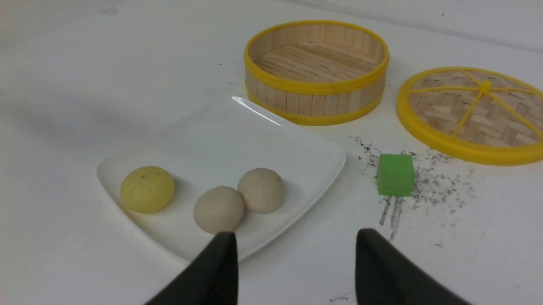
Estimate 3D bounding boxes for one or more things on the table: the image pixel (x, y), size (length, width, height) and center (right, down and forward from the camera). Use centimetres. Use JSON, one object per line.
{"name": "green cube", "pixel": [396, 174], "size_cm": [3.8, 3.1, 3.3], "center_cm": [14.0, 2.9, 43.8]}

